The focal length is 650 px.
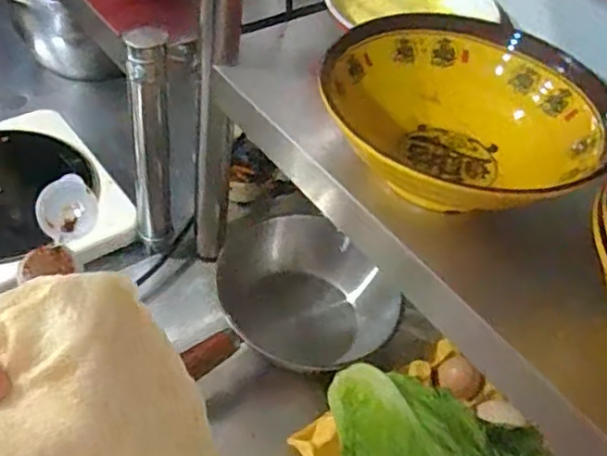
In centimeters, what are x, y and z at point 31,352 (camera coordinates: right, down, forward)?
(-12.4, 5.7, 28.8)

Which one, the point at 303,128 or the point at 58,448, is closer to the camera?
the point at 58,448

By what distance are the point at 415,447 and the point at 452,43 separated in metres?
0.30

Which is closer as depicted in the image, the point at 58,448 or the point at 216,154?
the point at 58,448

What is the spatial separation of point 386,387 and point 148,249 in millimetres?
312

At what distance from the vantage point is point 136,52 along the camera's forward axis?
52.7 cm

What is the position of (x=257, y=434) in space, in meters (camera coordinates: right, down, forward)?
(-0.046, 0.199, 0.637)

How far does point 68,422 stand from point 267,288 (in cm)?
43.6

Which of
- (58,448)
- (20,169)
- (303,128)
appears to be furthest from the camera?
(20,169)

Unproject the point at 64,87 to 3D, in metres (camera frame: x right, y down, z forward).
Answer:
(-0.357, -0.209, 0.933)

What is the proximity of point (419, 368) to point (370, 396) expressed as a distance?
115mm

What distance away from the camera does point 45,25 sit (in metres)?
0.83

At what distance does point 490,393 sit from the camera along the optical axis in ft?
2.07

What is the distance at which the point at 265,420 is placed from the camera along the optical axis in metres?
0.65

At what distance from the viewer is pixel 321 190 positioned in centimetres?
59.6

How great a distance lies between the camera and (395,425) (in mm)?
513

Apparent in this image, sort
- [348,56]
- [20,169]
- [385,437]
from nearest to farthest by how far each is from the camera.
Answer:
1. [348,56]
2. [385,437]
3. [20,169]

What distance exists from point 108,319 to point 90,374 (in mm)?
29

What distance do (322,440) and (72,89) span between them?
2.087ft

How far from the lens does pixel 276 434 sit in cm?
63.6

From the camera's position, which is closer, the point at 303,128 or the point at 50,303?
the point at 50,303

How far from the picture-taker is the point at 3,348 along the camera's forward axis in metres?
0.29

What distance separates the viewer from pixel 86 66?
904mm
